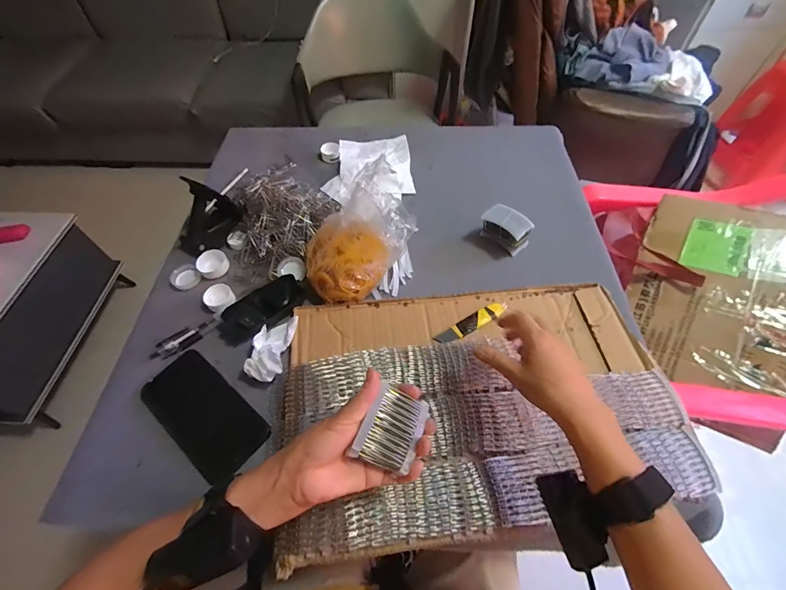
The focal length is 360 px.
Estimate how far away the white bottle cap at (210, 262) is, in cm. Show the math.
Opposite edges: (194, 264), (229, 264)
Physical span across the line of sight: about 5.3 cm
Span in pixels = 229 - 194 = 35 px
Depth = focal length * physical span / span in pixels = 360 * 5.3 / 35 = 54.5 cm
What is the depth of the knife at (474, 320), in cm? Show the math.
Opposite edges: (437, 342), (505, 304)
Physical span across the line of sight: about 10.6 cm
Span in pixels = sqrt((505 - 437)^2 + (342 - 304)^2) = 78 px
Depth = focal length * physical span / span in pixels = 360 * 10.6 / 78 = 48.9 cm
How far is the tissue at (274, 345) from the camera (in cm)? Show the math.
Opposite edges: (289, 317), (268, 382)
Physical span across the line of sight: about 8.6 cm
Span in pixels = sqrt((289 - 268)^2 + (382 - 317)^2) = 68 px
Depth = focal length * physical span / span in pixels = 360 * 8.6 / 68 = 45.5 cm
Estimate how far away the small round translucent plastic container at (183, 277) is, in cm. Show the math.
Opposite edges: (169, 277), (201, 277)
Physical span across the line of sight: about 5.0 cm
Span in pixels = 201 - 169 = 32 px
Depth = focal length * physical span / span in pixels = 360 * 5.0 / 32 = 56.2 cm
